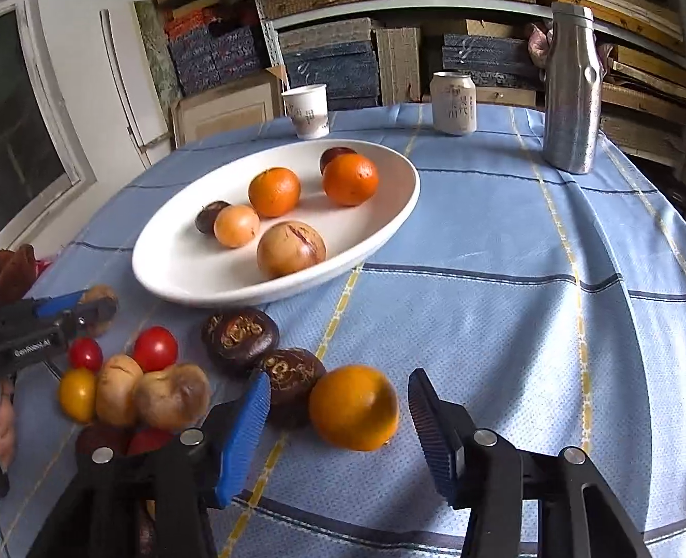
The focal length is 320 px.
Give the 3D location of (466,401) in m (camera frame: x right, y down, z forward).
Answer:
(0.060, 0.059, 0.138)

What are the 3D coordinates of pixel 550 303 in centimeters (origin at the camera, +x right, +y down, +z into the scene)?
(12.9, 1.3, 16.7)

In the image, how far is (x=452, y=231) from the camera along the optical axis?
0.24 m

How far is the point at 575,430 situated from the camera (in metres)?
0.11

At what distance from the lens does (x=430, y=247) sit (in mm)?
228

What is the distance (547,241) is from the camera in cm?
21.3

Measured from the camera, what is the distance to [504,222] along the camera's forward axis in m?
0.24

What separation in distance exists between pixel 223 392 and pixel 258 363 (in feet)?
0.11

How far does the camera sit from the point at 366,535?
10.0 centimetres

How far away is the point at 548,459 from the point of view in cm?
6.3

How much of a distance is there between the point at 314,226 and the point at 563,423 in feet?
0.74

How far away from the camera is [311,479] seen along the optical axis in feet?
0.40

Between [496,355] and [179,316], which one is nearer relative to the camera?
[496,355]

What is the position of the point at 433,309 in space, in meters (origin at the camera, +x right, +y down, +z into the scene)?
(0.054, 0.018, 0.185)

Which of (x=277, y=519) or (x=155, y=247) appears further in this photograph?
(x=155, y=247)

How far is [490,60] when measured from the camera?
91.4 cm

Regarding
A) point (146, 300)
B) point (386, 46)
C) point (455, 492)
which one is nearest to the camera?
point (455, 492)

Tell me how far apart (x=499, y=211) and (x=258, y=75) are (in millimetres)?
1324

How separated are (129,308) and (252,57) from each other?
1.44 m

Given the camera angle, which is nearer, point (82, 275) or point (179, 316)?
point (179, 316)

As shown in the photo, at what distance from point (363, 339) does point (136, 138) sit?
1.62m

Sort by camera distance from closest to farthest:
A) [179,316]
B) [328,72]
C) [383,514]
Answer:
1. [383,514]
2. [179,316]
3. [328,72]

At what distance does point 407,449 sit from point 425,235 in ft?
0.53
